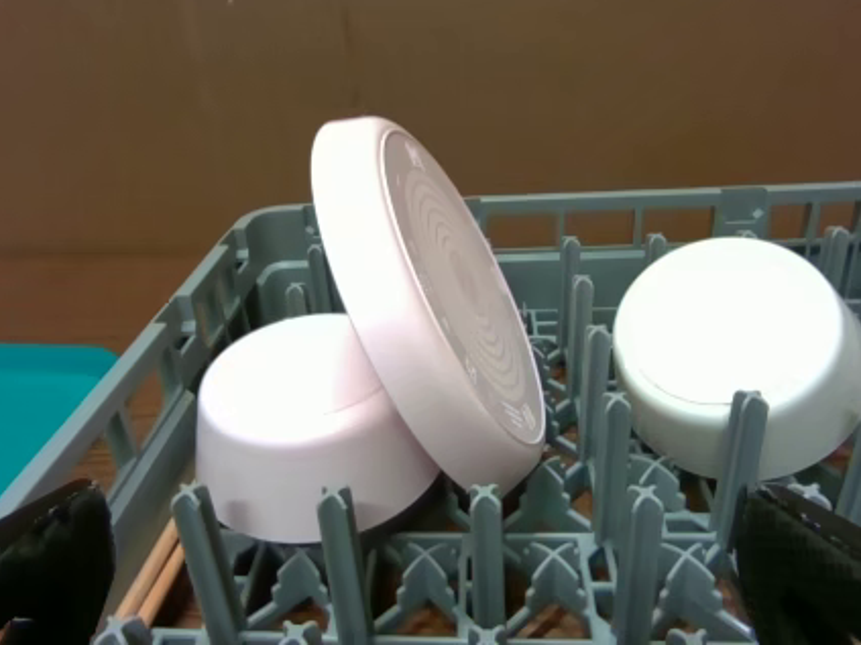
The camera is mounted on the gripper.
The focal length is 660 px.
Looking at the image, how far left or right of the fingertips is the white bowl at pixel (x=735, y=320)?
Probably 13.8 centimetres to the right.
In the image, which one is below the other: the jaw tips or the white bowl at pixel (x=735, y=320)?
The jaw tips appear below the white bowl at pixel (x=735, y=320) in the image.
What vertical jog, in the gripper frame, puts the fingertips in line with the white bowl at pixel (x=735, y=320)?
Move 6.9 centimetres down.
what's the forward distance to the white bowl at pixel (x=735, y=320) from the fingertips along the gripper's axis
Roughly 18.8 centimetres.
